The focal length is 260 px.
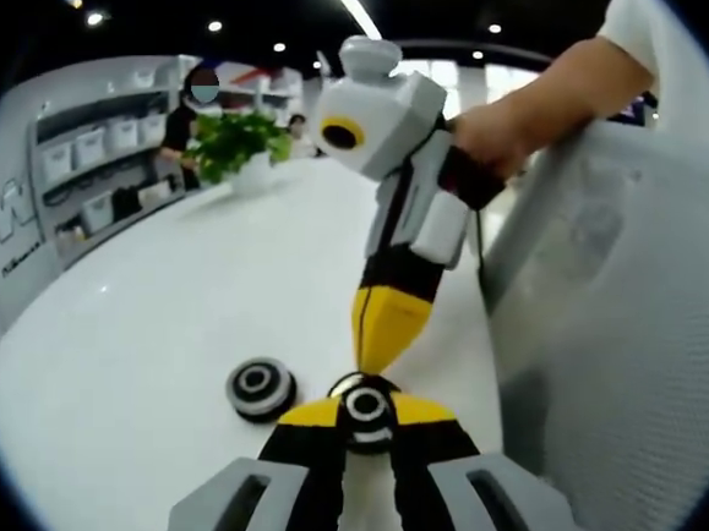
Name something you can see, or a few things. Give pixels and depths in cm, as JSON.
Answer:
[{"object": "held wheel", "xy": [366, 404], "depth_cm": 12.0}]

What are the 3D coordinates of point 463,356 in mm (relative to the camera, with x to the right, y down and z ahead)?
(75, 63, 161)

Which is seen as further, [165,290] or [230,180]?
[230,180]

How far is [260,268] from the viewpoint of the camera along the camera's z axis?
305 mm

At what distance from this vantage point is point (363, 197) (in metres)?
0.556

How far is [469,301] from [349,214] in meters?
0.291

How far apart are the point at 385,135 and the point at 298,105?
4.822 m

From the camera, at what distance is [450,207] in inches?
4.36

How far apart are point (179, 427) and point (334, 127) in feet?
0.708

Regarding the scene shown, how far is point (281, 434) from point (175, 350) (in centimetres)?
17.9

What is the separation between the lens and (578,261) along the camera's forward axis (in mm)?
137

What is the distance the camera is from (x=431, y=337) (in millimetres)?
182

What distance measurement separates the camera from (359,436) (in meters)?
0.105

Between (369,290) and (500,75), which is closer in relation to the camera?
(369,290)

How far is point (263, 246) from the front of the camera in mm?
367

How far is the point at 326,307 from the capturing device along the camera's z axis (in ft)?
0.742

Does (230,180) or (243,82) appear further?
(243,82)

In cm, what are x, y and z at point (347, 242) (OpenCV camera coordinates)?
(-1.0, -3.0, 34.6)
